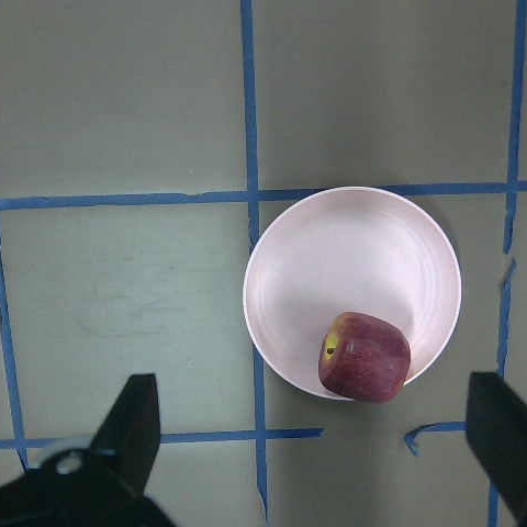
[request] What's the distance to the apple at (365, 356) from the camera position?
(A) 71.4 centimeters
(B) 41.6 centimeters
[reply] B
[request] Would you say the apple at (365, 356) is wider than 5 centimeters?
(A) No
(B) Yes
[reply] B
